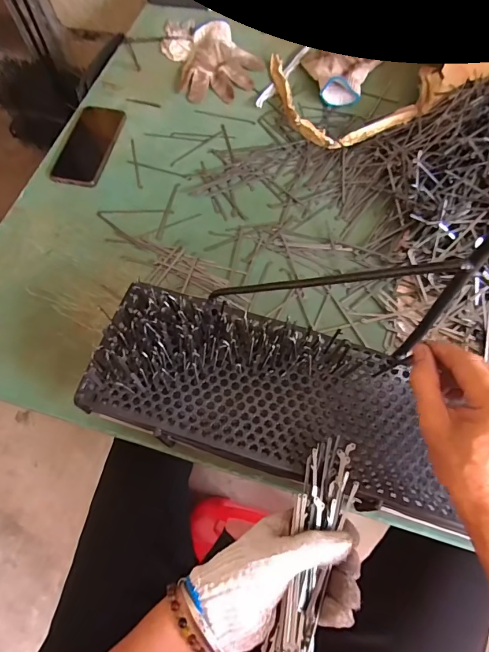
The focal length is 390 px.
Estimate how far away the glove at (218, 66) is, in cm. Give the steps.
Opposite edges: (169, 59), (261, 60)
Actual size across the view ≈ 16.9 cm
Size in pixels = √((261 - 169)² + (60 - 59)²) = 92 px
Depth = focal length × actual size / size in pixels = 390 × 16.9 / 92 = 71.6 cm
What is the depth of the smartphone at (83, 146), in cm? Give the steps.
Opposite edges: (107, 108), (70, 184)
Actual size across the view ≈ 13.7 cm
Size in pixels = √((107 - 70)² + (184 - 108)²) = 85 px
Depth = focal length × actual size / size in pixels = 390 × 13.7 / 85 = 62.9 cm
